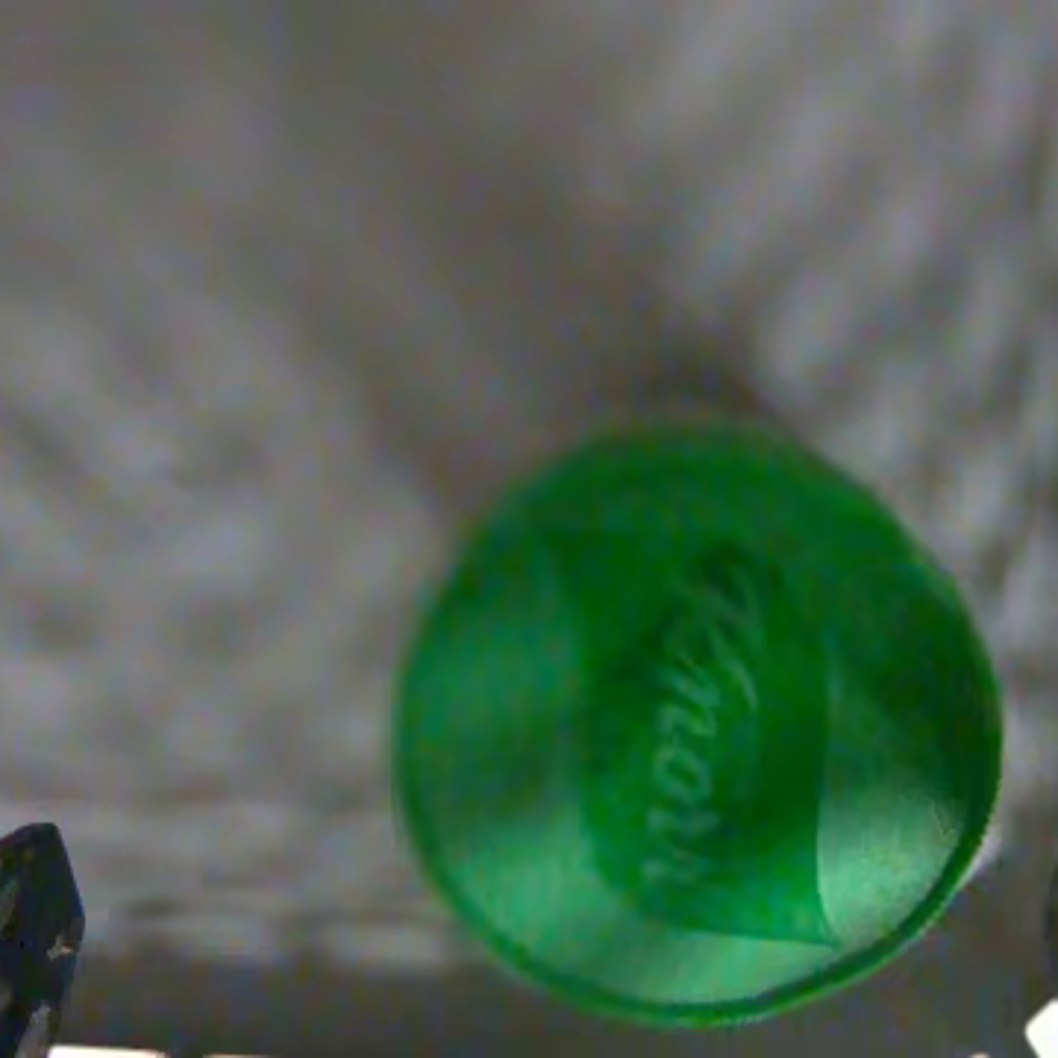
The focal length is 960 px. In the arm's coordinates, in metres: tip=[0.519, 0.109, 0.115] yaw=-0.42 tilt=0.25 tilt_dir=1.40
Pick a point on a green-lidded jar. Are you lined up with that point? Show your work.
Green-lidded jar: pixel (700, 724)
Spot straight below the gripper: (573, 838)
Error right in the picture: about 0.013 m
Error up in the picture: about 0.012 m
Picture right, in the arm's axes = (cos(yaw), sin(yaw)) = (cos(-0.42), sin(-0.42)) = (0.913, -0.408)
Picture up, in the arm's axes = (-sin(yaw), cos(yaw)) = (0.408, 0.913)
Move = error right * picture right + error up * picture up = 0.013 * (0.913, -0.408) + 0.012 * (0.408, 0.913) = (0.017, 0.006) m
New position = tip + move = (0.519, 0.109) + (0.017, 0.006) = (0.536, 0.115) m
Length of the move = sqrt(0.017^2 + 0.006^2) = 0.018 m
Lined up (within 0.02 m)? 0.018 < 0.02, so yes
